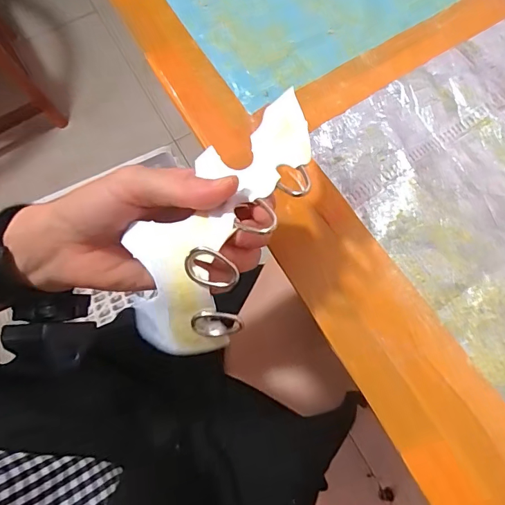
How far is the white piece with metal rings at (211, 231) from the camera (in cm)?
23.9
